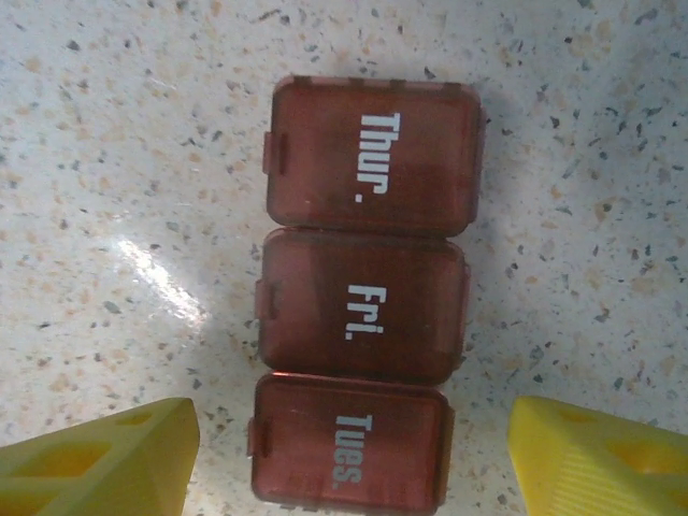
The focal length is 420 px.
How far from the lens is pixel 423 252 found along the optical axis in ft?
0.289

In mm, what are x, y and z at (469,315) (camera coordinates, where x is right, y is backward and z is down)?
(30, -101, 13)

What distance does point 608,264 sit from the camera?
0.322ft

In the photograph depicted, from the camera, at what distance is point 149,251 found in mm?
105

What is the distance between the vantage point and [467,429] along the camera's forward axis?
0.341ft

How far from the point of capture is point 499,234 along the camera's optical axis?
99mm

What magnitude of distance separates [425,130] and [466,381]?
0.197 feet

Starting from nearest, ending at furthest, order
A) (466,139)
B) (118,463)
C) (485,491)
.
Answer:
(118,463) < (466,139) < (485,491)

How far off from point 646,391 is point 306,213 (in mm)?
91

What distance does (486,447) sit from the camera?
4.09 inches

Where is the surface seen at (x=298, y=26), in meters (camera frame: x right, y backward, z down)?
(-0.011, -0.098, -0.055)

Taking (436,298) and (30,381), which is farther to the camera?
(30,381)

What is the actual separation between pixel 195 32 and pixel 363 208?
0.199 feet

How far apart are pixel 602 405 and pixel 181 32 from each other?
136 mm

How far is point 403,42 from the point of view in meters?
0.097

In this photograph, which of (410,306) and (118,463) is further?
(410,306)

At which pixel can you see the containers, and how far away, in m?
(367, 307), 0.089 m

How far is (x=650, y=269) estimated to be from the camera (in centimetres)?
9.8
